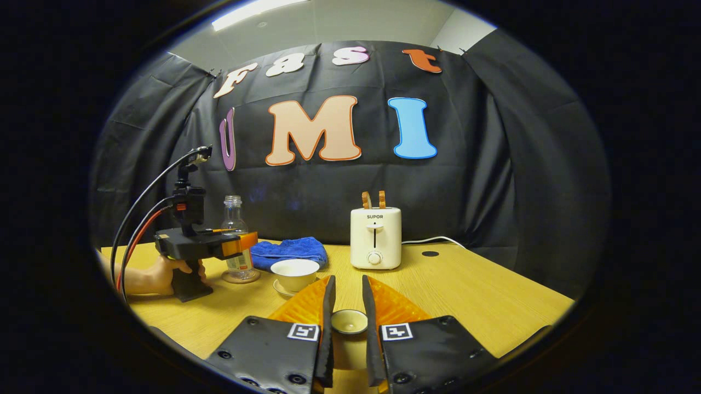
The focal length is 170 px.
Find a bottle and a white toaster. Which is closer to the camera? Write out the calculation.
Bottle: at (239, 264), depth: about 30.1 cm
White toaster: at (375, 222), depth: about 40.3 cm
Comparison: 30.1 < 40.3
Closer to the camera: bottle
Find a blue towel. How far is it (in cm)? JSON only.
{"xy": [305, 248], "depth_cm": 49.1}
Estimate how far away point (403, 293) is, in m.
0.286
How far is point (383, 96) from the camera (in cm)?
60.9
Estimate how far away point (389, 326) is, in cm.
6.2
